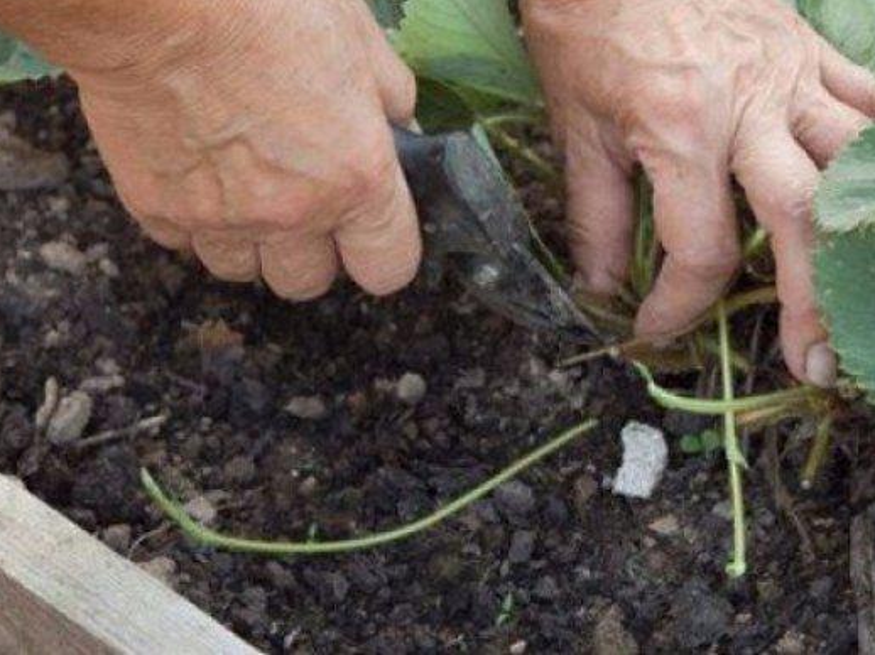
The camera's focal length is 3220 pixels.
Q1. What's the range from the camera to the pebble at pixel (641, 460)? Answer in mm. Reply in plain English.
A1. The pebble at pixel (641, 460) has a depth from the camera of 1057 millimeters.

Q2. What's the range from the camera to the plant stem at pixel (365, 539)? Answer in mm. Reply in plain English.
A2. The plant stem at pixel (365, 539) has a depth from the camera of 1037 millimeters.

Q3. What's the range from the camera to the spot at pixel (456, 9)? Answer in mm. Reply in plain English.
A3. The spot at pixel (456, 9) has a depth from the camera of 1040 millimeters.

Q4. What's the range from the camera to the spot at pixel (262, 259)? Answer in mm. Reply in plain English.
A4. The spot at pixel (262, 259) has a depth from the camera of 1026 millimeters.

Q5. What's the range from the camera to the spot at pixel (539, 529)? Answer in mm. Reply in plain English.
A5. The spot at pixel (539, 529) has a depth from the camera of 1053 millimeters.

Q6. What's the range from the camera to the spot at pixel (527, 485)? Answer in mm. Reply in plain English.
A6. The spot at pixel (527, 485) has a depth from the camera of 1062 millimeters.

